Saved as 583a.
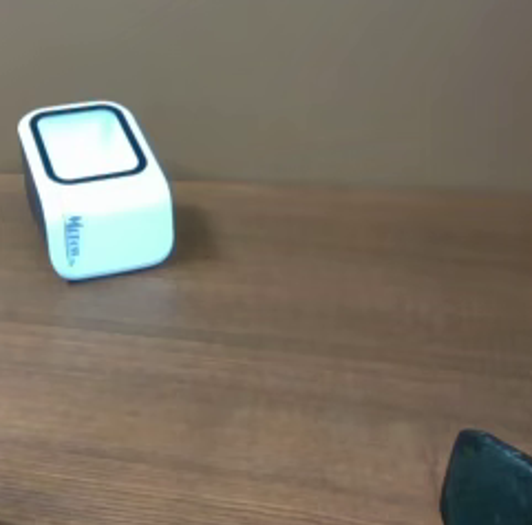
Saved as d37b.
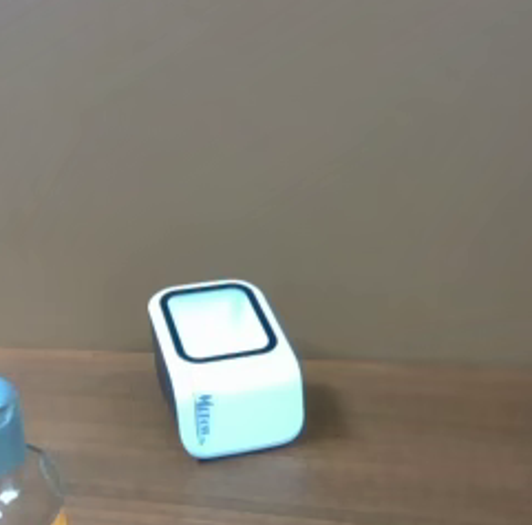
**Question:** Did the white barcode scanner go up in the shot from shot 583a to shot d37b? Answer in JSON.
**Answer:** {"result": "no"}

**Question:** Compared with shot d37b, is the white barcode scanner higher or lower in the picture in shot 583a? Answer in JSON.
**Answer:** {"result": "higher"}

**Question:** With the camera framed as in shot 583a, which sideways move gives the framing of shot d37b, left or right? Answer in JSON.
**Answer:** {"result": "left"}

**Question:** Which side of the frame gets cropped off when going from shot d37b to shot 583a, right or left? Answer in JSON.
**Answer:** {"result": "left"}

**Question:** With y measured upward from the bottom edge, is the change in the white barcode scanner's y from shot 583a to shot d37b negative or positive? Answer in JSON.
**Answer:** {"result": "negative"}

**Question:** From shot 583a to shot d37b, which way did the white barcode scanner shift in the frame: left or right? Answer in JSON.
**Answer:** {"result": "right"}

